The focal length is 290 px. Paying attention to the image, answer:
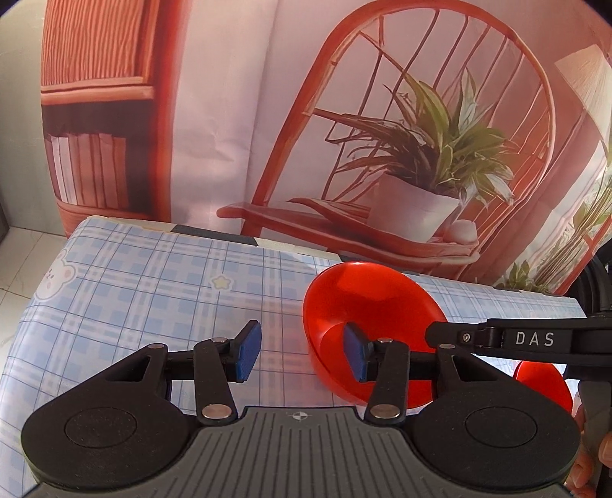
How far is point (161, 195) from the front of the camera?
1.045ft

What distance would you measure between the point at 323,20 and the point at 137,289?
0.963 feet

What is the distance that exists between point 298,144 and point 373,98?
0.098m

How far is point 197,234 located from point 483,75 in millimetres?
374

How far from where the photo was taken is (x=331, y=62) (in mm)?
235

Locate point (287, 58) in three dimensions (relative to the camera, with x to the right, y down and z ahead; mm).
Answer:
(-12, -196, 231)

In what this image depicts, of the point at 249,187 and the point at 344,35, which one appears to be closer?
the point at 344,35

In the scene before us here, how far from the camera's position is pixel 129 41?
0.186m

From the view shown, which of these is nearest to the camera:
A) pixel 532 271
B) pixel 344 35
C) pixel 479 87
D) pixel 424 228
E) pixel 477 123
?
pixel 344 35

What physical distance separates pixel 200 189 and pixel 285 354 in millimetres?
227

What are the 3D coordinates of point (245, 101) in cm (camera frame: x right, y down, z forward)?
(-5.6, -16.2, 26.2)

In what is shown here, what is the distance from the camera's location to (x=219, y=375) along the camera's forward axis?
75 millimetres

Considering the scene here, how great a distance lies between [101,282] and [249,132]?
213 mm

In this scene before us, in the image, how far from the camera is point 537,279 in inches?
21.64

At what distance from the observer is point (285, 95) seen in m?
0.260

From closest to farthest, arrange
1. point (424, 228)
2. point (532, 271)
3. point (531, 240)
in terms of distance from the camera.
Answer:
point (424, 228)
point (531, 240)
point (532, 271)

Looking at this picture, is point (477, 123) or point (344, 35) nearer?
point (344, 35)

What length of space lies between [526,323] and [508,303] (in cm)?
31.2

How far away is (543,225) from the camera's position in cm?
42.2

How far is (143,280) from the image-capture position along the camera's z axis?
0.688 ft

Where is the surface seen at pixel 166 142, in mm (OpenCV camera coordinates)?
(-148, -129, 277)

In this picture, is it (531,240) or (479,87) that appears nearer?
(479,87)

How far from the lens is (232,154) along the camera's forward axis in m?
0.306
